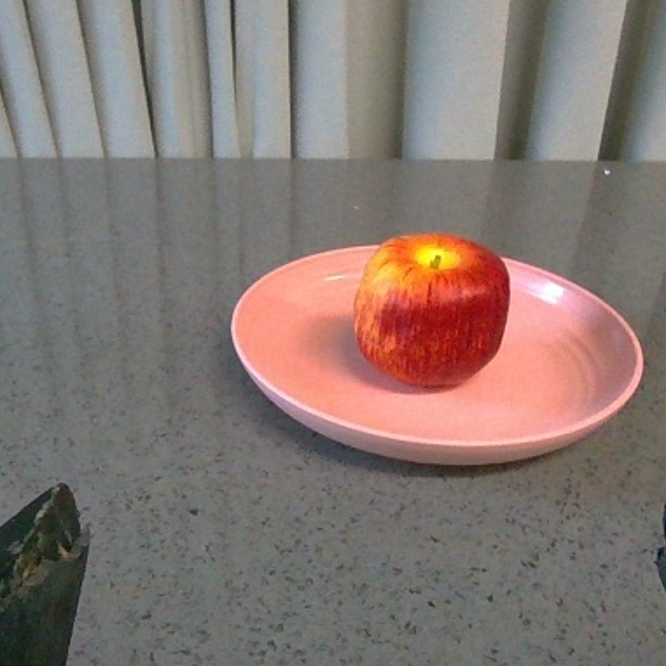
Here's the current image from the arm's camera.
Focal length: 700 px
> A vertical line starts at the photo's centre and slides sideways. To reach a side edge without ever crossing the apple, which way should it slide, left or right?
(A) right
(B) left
B
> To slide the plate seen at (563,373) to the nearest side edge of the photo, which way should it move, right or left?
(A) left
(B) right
B
